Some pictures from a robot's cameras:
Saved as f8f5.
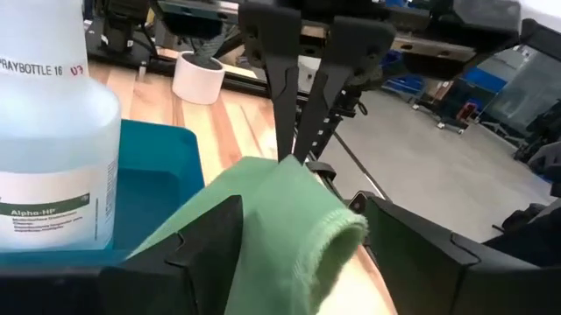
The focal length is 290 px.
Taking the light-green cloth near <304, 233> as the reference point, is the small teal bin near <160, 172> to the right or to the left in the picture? left
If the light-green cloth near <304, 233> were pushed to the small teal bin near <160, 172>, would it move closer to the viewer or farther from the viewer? farther
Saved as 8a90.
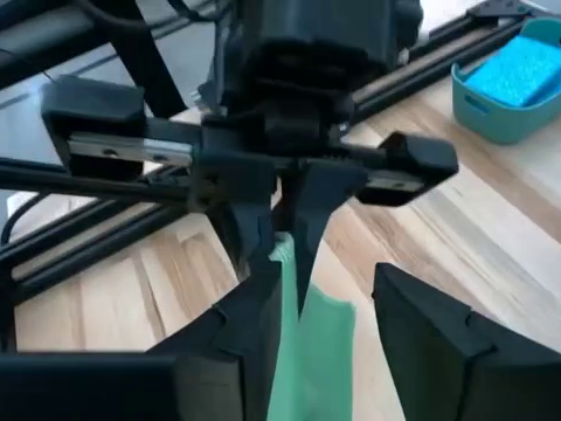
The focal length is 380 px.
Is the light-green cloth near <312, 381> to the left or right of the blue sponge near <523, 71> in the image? left
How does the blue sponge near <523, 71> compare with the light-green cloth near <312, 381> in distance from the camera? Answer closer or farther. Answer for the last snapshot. farther
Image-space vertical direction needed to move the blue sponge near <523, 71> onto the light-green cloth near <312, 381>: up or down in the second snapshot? down
